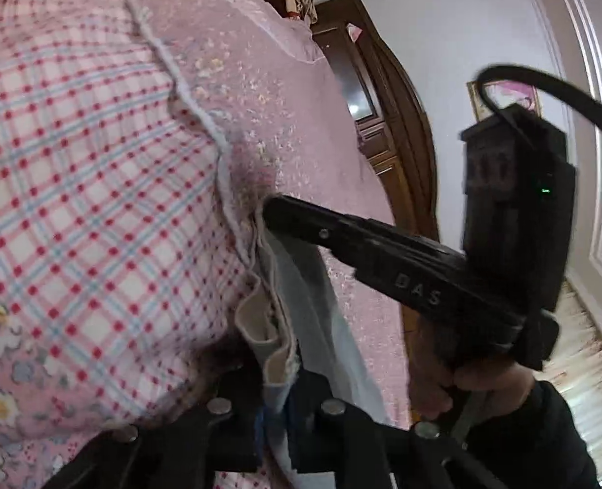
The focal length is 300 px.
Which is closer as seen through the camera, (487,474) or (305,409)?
(487,474)

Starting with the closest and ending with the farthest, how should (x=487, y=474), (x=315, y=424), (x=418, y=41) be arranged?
1. (x=487, y=474)
2. (x=315, y=424)
3. (x=418, y=41)

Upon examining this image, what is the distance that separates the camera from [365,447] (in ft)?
0.228

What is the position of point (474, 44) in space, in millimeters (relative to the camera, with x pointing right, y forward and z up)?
(1278, 1631, 1446)

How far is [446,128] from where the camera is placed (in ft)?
6.727

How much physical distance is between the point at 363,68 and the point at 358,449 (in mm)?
2215

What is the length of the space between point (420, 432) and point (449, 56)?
240.7cm

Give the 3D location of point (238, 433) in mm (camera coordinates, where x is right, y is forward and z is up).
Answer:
(-17, 77, -55)

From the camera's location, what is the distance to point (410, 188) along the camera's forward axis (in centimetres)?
229.3

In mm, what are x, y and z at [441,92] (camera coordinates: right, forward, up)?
(1033, 1902, 1108)

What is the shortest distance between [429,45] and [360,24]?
50.0 cm

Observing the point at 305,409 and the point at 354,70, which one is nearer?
the point at 305,409

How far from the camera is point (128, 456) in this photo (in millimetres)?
58

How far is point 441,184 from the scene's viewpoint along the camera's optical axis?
231.4 centimetres

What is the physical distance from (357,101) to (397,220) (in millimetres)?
991

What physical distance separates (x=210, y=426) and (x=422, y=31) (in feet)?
7.838

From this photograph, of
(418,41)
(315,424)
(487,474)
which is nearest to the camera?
(487,474)

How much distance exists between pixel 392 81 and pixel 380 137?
1.396 ft

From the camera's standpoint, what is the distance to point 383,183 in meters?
2.286

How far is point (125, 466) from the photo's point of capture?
55 mm

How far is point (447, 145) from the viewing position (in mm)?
2128

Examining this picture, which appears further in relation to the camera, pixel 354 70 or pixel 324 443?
pixel 354 70

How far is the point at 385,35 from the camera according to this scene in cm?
173.7
